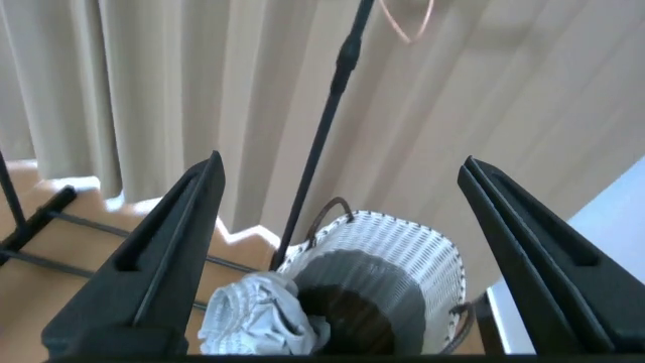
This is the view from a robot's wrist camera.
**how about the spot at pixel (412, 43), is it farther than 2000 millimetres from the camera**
No.

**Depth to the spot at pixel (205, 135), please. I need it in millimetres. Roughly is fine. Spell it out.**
Nine hundred eighty-four millimetres.

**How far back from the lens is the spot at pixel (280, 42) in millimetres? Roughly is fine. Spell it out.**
Seven hundred seventy-four millimetres.

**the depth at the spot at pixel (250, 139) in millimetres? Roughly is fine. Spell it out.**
Nine hundred twenty-nine millimetres.

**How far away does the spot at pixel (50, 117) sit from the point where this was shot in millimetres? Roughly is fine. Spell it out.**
Nine hundred ninety-nine millimetres.

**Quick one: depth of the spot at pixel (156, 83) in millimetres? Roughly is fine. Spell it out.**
Nine hundred one millimetres.

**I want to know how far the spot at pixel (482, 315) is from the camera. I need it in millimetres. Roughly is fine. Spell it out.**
One thousand two hundred twenty-eight millimetres.

